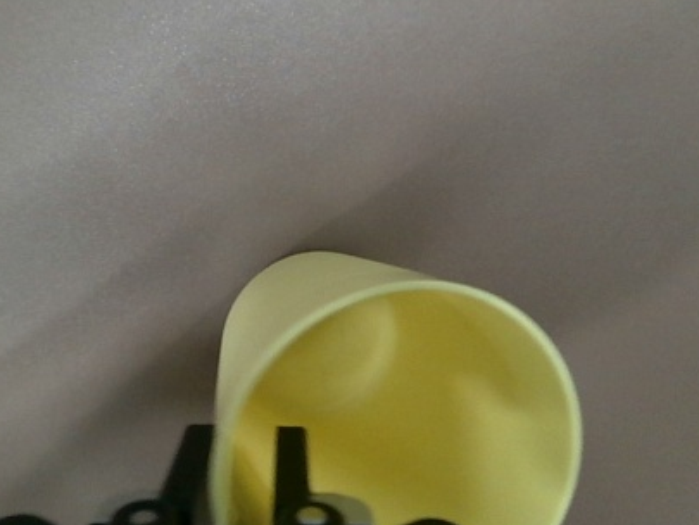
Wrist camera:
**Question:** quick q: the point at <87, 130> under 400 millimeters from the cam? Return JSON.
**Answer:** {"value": true}

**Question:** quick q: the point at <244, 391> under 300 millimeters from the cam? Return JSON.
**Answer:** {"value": true}

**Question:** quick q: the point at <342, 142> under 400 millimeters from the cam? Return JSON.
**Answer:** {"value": true}

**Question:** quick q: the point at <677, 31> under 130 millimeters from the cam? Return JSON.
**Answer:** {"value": false}

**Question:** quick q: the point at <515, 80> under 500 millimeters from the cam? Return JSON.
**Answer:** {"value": true}

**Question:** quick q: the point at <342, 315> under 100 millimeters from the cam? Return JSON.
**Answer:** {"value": false}

